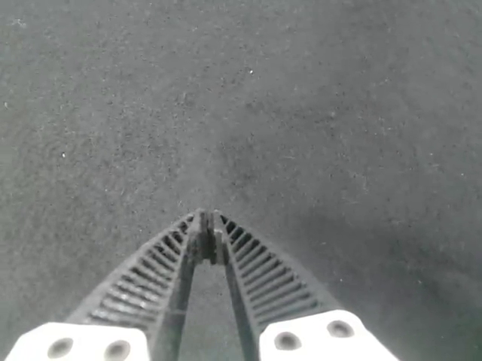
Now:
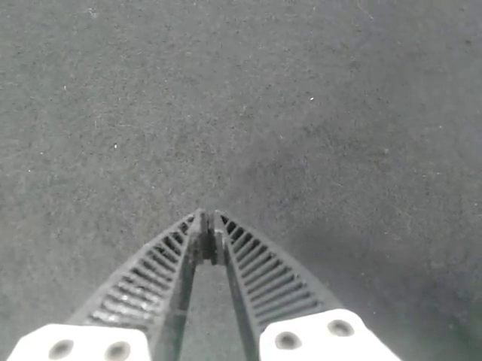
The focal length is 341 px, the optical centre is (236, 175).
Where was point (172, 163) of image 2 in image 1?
[122, 163]
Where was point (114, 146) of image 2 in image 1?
[62, 155]
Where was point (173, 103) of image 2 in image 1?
[114, 101]
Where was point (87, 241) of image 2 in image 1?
[50, 253]
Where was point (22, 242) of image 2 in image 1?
out of view
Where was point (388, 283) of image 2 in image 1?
[351, 248]
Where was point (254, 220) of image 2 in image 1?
[210, 207]
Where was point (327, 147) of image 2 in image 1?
[274, 120]
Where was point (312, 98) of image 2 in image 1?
[252, 73]
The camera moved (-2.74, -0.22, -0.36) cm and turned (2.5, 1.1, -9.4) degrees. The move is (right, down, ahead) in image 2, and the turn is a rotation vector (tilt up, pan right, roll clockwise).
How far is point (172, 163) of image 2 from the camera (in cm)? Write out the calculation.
In image 1: (122, 163)
Lens distortion: small
With the camera's turn undone = (122, 163) rotated by (-2.5, -1.1, 9.4) degrees = (117, 159)
Disparity in x = 117 - 172 = -55 px
Pixels from centre = 117 - 236 = -119 px
Depth = (focal length · move right - pixels from centre · move ahead) / disparity = (341 · (-2.74) - (-119) · (-0.36)) / (-55) = (-934.34 - 42.84) / (-55) = -977.18 / (-55) = 17.8 cm
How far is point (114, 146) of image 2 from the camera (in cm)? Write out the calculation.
In image 1: (62, 155)
Lens distortion: small
With the camera's turn undone = (62, 155) rotated by (-2.5, -1.1, 9.4) degrees = (59, 141)
Disparity in x = 59 - 114 = -55 px
Pixels from centre = 59 - 236 = -177 px
Depth = (focal length · move right - pixels from centre · move ahead) / disparity = (341 · (-2.74) - (-177) · (-0.36)) / (-55) = (-934.34 - 63.72) / (-55) = -998.06 / (-55) = 18.1 cm
